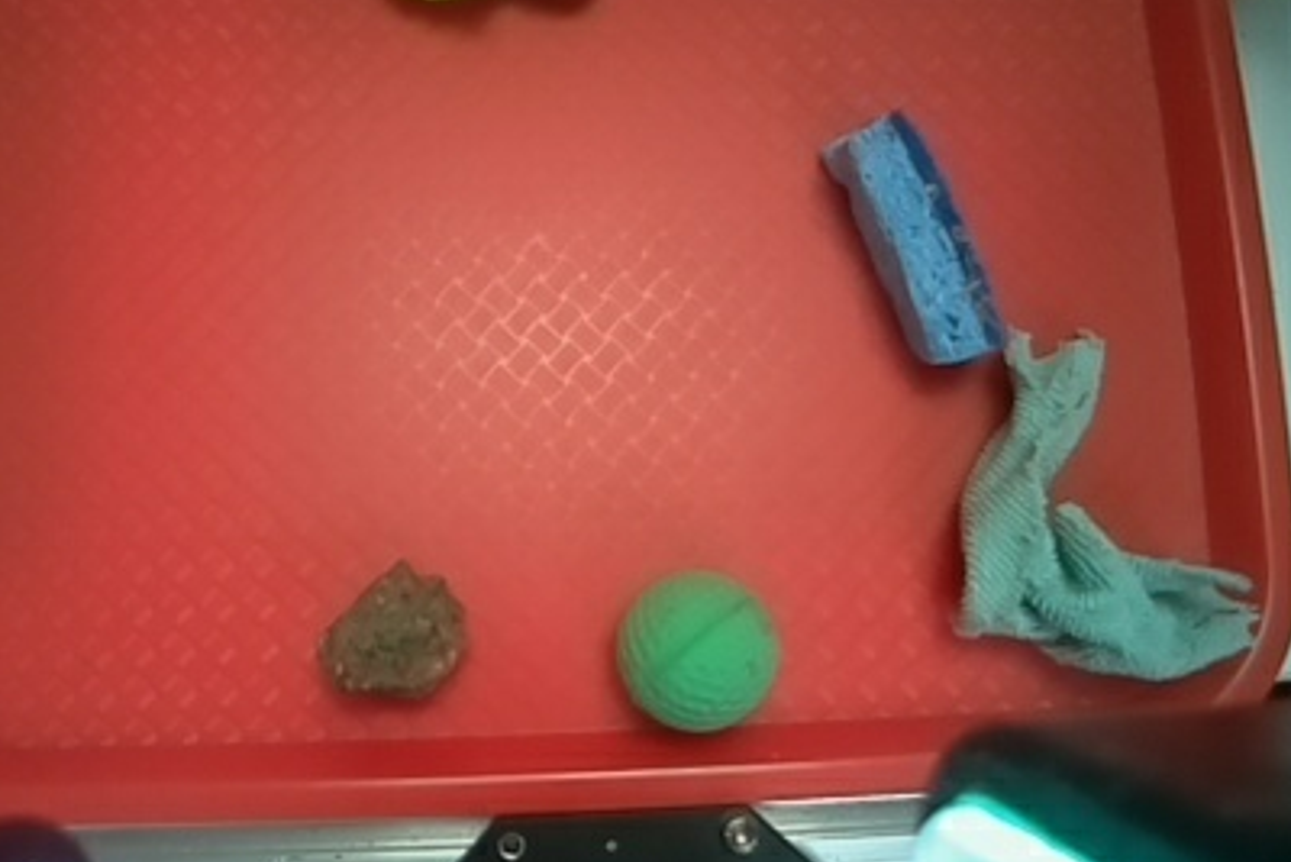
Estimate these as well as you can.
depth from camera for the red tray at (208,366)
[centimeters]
30
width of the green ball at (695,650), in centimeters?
4
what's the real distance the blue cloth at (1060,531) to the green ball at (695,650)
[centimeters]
11
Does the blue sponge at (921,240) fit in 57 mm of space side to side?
Yes
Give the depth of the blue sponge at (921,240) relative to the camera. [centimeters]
27
